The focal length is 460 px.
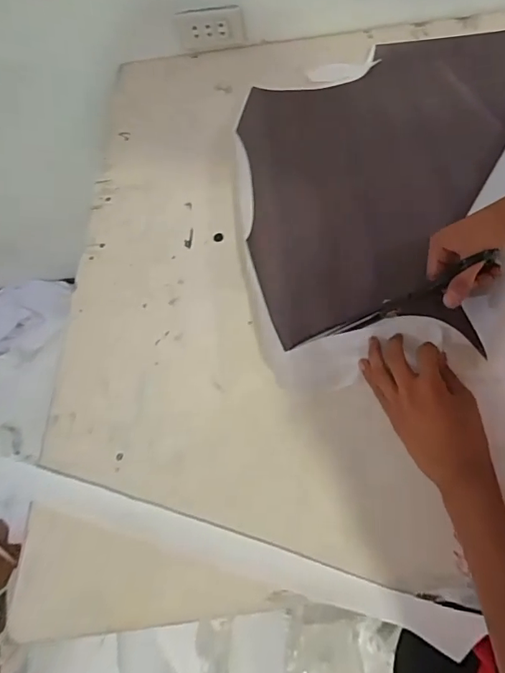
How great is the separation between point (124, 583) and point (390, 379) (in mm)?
299

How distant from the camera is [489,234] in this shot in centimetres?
46.0

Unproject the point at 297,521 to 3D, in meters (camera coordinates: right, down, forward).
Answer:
(0.048, 0.156, 0.498)

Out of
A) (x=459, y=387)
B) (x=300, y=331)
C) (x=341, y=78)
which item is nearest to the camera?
(x=459, y=387)

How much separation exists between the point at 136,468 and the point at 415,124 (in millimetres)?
559

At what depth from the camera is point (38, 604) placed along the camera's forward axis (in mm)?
510

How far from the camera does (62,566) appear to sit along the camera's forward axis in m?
0.520

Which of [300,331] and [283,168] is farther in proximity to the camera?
[283,168]

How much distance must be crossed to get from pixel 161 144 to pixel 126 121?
0.090 metres

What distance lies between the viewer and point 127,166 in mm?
686

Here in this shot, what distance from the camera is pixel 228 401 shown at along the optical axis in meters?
0.552

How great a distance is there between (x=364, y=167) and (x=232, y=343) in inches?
11.73

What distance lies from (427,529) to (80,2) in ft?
3.002

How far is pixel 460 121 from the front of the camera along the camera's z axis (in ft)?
1.922

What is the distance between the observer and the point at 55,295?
154.3 cm

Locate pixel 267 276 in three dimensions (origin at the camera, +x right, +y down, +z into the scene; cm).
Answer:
(2.1, -8.1, 56.5)

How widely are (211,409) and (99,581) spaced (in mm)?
165

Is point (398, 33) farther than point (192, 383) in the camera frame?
Yes

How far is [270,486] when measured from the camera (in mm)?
513

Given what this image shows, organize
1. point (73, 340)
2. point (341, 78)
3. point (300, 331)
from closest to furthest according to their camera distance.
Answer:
point (300, 331) → point (73, 340) → point (341, 78)

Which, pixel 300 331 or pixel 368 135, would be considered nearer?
pixel 300 331

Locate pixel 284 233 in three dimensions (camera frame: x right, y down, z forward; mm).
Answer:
(44, -139, 582)

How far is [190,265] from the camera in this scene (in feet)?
2.011
